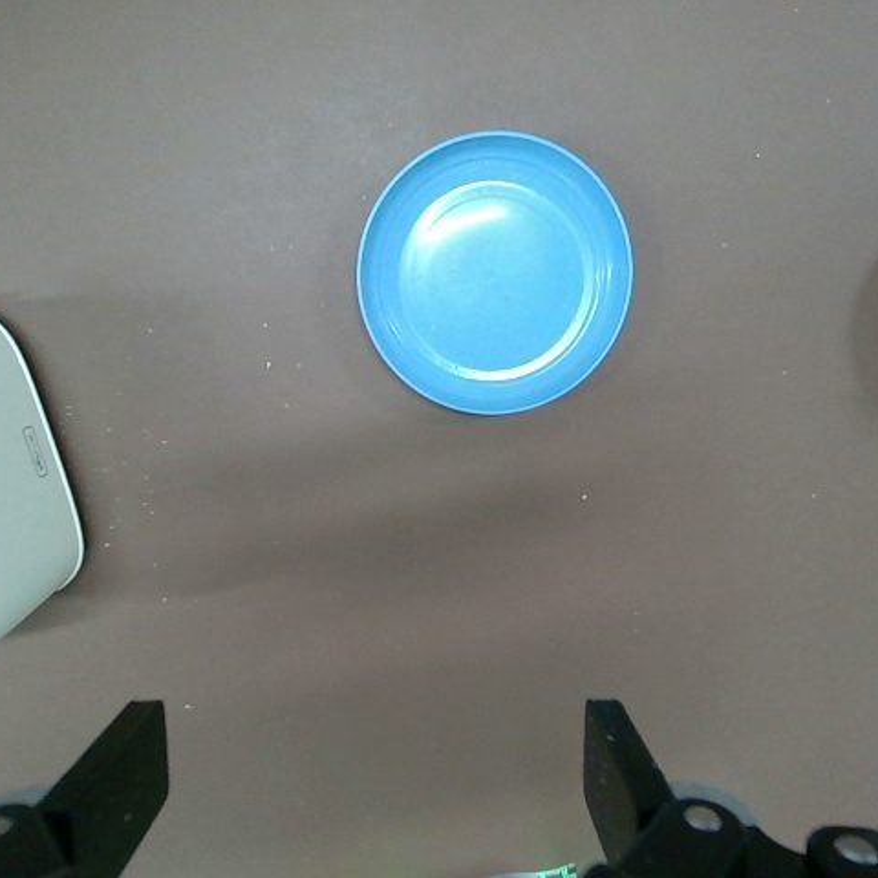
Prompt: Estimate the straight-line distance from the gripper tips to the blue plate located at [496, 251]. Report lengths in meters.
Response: roughly 0.412 meters

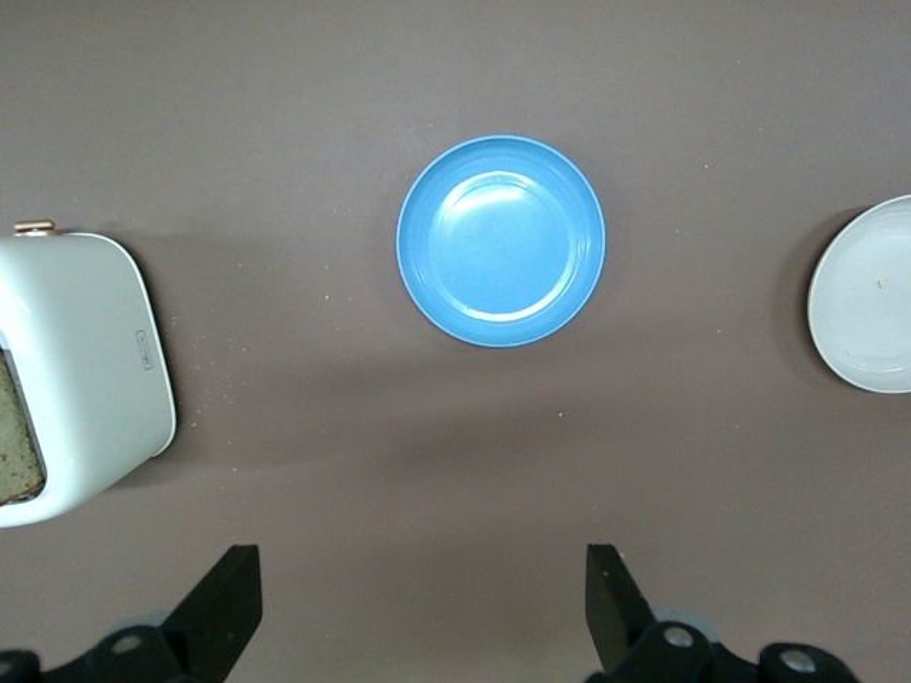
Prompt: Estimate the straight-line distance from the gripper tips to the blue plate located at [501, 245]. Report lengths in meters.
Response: roughly 0.409 meters

